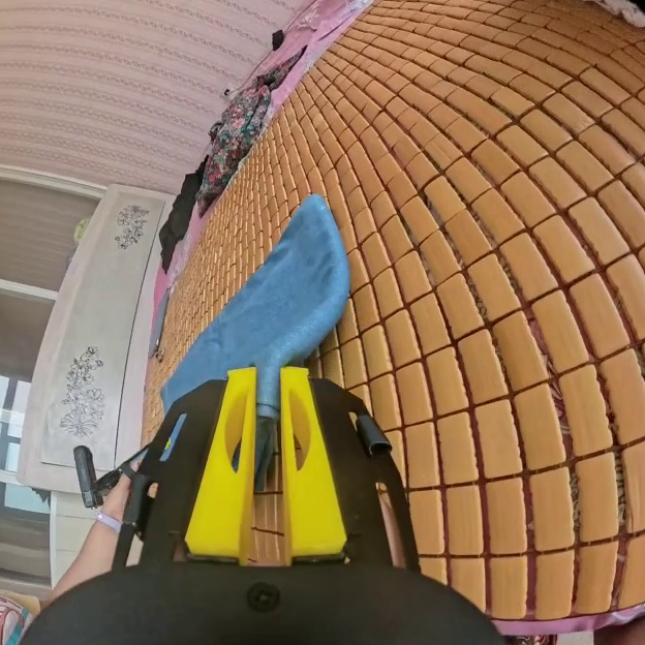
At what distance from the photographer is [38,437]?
2.450 ft

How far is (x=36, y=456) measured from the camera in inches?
27.89

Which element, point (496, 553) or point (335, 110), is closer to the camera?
point (496, 553)

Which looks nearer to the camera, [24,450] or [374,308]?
[374,308]

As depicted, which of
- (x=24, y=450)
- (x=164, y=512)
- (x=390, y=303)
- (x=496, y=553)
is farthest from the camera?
(x=24, y=450)

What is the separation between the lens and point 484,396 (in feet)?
0.470

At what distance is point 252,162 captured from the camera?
2.073 ft

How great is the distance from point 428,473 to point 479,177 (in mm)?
194

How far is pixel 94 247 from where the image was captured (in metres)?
1.288

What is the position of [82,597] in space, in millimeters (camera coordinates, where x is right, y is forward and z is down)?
(-43, 24, 50)

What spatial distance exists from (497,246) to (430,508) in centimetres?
15.6

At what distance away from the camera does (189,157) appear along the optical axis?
5.423 feet

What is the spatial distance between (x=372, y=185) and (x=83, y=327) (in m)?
1.424

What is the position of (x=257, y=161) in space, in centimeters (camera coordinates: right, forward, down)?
(-12.9, 59.8, -36.5)

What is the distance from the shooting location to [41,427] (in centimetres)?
77.3

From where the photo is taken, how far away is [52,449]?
2.503ft

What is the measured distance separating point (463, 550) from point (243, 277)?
0.456 metres

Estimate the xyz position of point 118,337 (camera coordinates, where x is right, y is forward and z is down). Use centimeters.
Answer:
(-96.2, 115.6, 4.3)

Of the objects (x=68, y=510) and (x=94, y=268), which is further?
(x=94, y=268)

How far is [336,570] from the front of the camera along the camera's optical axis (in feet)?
0.141

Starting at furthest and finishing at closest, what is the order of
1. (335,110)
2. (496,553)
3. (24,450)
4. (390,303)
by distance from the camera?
(24,450) > (335,110) > (390,303) > (496,553)

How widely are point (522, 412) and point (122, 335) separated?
1484mm
